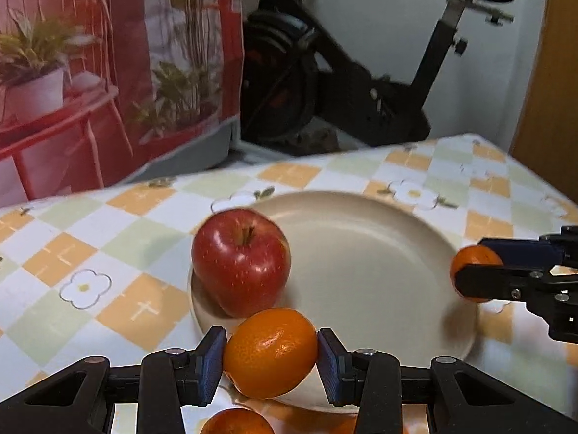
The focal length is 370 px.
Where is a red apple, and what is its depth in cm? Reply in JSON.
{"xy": [241, 268], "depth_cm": 20.6}
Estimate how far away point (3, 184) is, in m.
0.607
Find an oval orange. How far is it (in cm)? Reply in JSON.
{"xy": [270, 360], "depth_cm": 13.3}
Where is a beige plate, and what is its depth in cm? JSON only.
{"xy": [380, 261], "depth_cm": 27.8}
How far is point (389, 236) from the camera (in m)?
0.297
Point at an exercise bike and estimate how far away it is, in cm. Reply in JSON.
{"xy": [365, 79], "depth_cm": 94.4}
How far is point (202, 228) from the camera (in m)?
0.221
